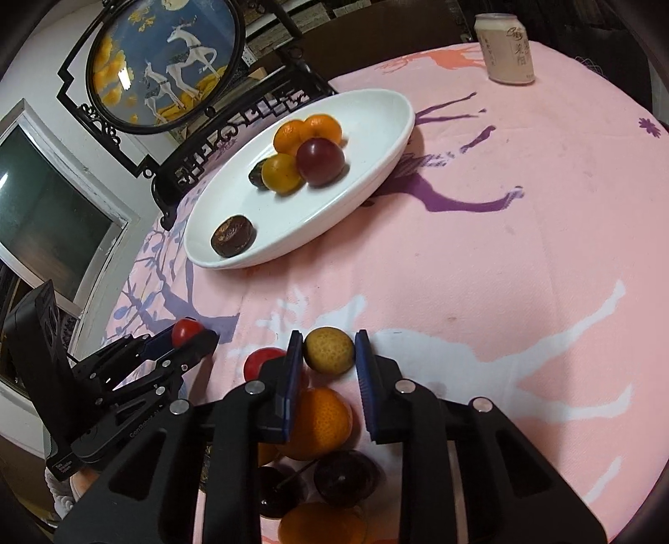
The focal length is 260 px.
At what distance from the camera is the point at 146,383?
0.381 feet

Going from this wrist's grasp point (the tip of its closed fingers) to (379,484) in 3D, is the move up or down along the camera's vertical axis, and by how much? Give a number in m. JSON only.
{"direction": "down", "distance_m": 0.059}

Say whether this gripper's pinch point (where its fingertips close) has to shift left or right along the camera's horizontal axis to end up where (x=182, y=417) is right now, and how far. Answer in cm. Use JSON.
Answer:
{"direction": "left", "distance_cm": 4.6}

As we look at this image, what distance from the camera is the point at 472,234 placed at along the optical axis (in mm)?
128

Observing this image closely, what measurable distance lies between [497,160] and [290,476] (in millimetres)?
233

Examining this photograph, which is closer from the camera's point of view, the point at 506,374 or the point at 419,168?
the point at 506,374

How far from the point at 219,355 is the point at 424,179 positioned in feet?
0.648

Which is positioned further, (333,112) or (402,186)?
(333,112)

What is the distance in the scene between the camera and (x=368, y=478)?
0.074m

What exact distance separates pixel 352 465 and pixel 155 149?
1591 millimetres

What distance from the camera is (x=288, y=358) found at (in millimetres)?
96

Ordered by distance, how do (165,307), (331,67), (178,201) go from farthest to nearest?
(331,67), (178,201), (165,307)

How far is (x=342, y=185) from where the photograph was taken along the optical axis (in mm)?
194

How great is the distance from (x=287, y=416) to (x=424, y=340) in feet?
0.244

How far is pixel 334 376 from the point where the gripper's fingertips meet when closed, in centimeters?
1.7

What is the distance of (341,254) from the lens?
0.166 meters

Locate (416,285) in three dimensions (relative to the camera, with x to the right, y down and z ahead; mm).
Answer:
(45, 6, 131)

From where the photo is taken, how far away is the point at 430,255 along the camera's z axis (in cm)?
13.6

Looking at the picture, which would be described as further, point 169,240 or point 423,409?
point 169,240

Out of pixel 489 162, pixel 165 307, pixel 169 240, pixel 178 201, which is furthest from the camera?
pixel 178 201

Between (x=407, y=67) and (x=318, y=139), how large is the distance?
30.0 centimetres

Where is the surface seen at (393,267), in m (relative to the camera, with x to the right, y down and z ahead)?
(0.035, -0.003, 0.144)

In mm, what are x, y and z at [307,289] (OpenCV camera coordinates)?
(-16, 10, 165)

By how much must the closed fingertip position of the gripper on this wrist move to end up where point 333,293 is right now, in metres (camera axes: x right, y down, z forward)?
(0.000, -0.025, 0.025)

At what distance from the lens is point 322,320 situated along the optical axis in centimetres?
14.8

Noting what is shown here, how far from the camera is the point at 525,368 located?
0.270 feet
